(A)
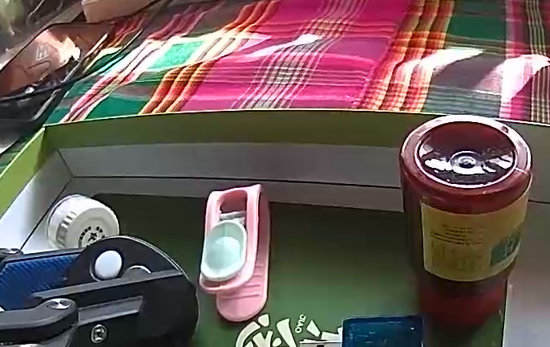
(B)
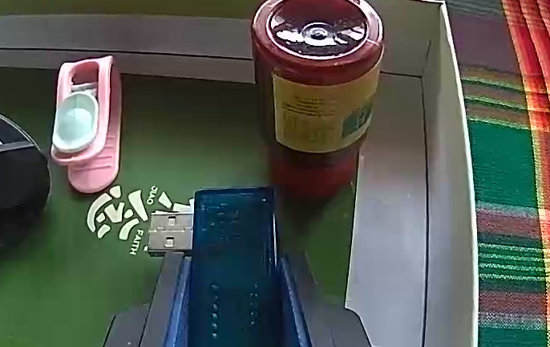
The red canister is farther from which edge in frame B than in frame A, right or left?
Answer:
Right.
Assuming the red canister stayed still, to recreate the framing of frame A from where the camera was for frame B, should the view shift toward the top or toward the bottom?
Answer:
Toward the top.
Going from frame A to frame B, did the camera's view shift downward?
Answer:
Yes.
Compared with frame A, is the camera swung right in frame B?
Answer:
Yes.
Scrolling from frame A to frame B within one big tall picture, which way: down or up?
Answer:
Down.
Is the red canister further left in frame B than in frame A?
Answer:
Yes.
